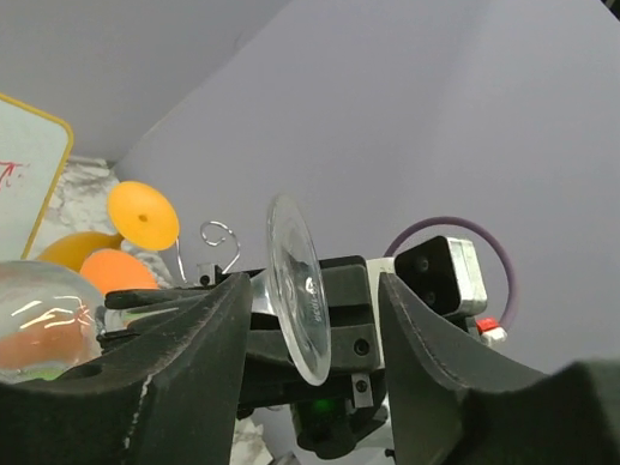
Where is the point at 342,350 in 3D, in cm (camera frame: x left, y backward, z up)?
(-1.6, -22.5, -5.6)

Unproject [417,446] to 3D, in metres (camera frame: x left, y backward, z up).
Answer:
(-0.019, -0.083, -0.038)

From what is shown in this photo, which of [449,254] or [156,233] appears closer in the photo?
[449,254]

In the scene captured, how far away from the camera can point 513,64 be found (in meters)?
0.764

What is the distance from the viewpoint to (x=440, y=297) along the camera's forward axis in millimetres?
239

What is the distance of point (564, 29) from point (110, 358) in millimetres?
862

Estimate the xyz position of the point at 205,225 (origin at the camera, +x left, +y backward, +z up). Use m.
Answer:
(0.219, -1.007, 0.014)

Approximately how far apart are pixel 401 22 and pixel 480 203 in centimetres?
36.1

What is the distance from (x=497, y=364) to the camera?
76mm

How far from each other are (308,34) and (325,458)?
79.3 cm

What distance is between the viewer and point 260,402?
0.238 m

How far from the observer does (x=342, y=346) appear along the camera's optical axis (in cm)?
22.6

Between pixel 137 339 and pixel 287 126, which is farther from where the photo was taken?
pixel 287 126

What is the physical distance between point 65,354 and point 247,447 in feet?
2.621

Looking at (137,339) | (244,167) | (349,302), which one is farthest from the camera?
(244,167)

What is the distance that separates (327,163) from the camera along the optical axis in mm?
908

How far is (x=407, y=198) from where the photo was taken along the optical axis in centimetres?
84.8

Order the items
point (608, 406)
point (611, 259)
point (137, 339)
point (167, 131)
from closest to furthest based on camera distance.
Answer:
point (608, 406)
point (137, 339)
point (611, 259)
point (167, 131)

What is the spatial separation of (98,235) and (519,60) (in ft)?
2.273

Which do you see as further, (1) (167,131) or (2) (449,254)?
(1) (167,131)

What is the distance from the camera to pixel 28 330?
0.553ft

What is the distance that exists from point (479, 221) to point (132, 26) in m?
0.669

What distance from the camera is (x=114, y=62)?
32.86 inches
